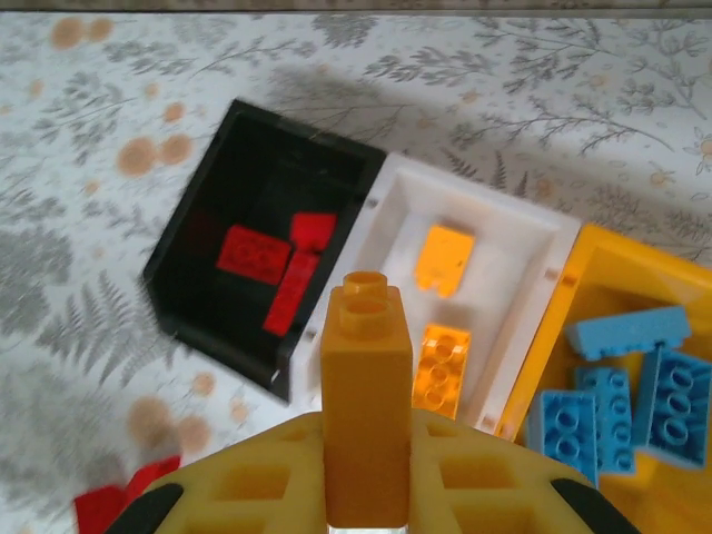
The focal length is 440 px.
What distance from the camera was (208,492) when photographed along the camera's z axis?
0.062 meters

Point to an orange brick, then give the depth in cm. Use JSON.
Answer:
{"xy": [366, 412], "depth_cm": 7.3}

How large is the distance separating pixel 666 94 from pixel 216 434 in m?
0.433

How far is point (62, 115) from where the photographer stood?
0.434 metres

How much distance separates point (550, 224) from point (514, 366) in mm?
83

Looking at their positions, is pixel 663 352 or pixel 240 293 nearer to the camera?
pixel 663 352

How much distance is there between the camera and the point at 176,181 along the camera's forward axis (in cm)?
39.2

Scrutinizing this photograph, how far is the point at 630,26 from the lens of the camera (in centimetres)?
33.9

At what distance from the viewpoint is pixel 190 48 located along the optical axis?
41.9 cm

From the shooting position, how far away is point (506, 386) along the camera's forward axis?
233mm

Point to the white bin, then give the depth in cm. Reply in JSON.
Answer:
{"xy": [495, 295], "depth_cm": 31.6}

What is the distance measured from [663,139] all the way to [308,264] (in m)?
0.279

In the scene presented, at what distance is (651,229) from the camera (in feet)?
1.008

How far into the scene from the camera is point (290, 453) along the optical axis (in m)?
0.072

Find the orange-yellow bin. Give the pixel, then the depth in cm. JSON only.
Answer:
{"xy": [617, 289], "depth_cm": 29.0}

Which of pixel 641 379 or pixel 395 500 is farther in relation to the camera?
pixel 641 379

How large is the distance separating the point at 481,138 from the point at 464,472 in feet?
1.035

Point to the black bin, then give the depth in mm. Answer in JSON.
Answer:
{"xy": [250, 184], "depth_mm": 349}

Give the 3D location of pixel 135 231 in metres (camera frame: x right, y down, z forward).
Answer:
(-0.203, -0.031, 0.391)

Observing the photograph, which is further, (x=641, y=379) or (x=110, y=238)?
(x=110, y=238)

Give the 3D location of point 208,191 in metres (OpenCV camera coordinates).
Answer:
(-0.106, -0.053, 0.306)
